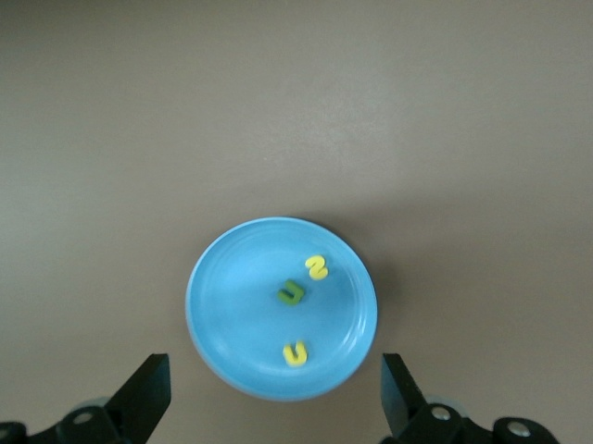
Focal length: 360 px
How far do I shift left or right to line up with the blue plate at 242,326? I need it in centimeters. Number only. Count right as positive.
-5.2

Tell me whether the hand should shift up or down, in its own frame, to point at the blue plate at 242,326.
down

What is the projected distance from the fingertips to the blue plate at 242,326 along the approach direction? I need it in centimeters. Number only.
22.3

